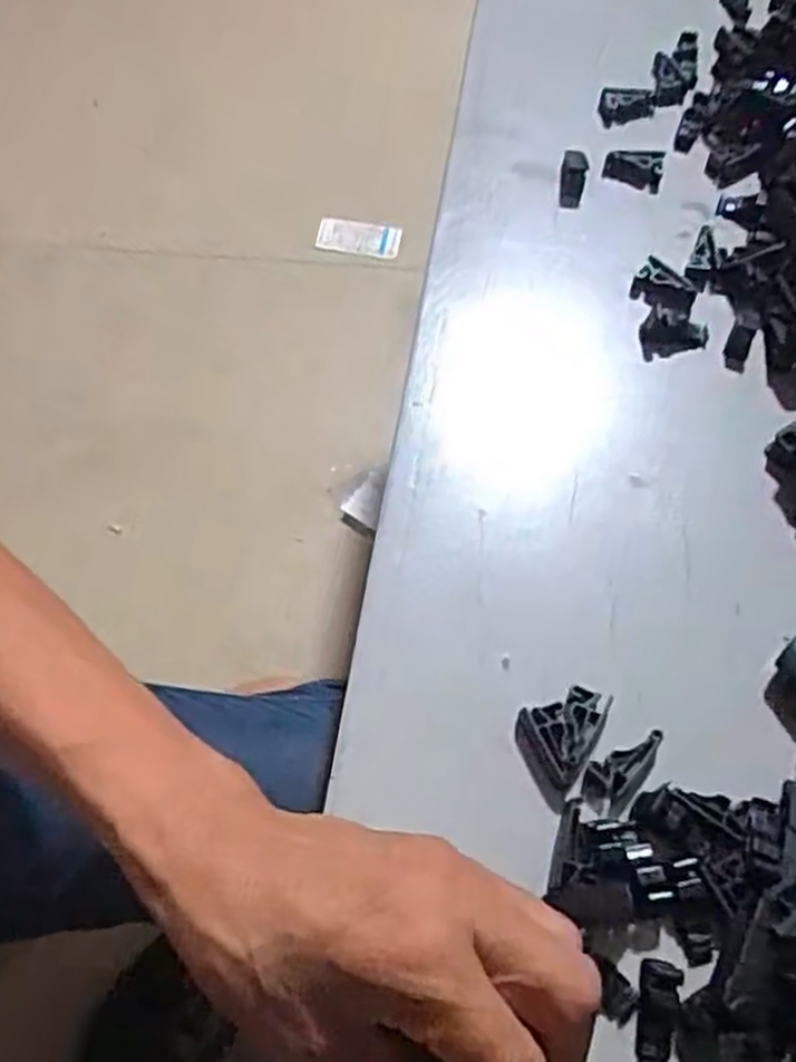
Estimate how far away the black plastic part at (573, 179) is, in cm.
45.2
